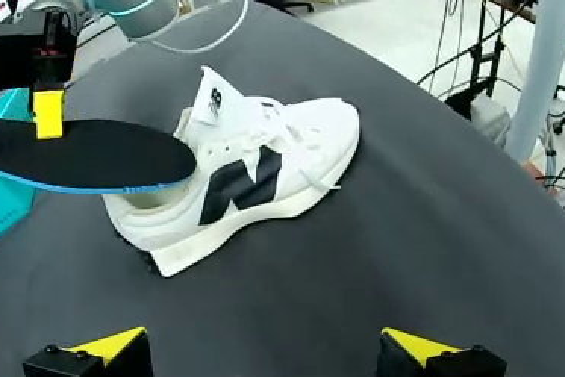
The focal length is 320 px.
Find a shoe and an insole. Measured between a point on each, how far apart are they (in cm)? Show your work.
Shoe: pixel (273, 156), depth ≈ 30.5 cm
Insole: pixel (102, 156), depth ≈ 21.4 cm
Difference across the image ≈ 13.0 cm
Depth difference = 30.5 - 21.4 = 9.1 cm
Distance = √(difference across the image² + depth difference²) = √(13.0² + 9.1²) = 15.9 cm
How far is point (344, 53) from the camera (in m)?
0.509
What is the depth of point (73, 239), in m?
0.409
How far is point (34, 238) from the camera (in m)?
0.442
